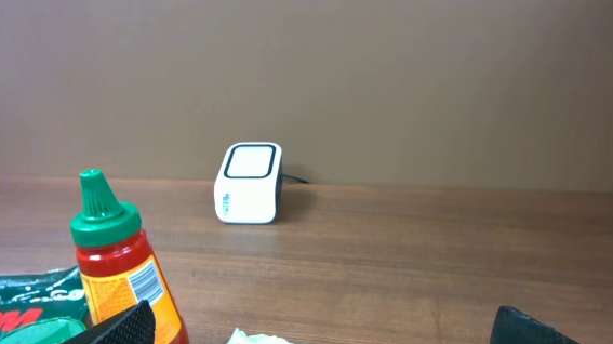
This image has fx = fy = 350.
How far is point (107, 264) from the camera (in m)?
0.221
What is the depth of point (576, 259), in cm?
42.6
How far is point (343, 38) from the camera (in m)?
0.536
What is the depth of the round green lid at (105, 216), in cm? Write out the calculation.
Actual size: about 4.1 cm
Edges: (105, 181), (105, 245)
Apparent size = 245 - 181 = 64 px
Depth = focal length * actual size / apparent size = 350 * 4.1 / 64 = 22.4 cm
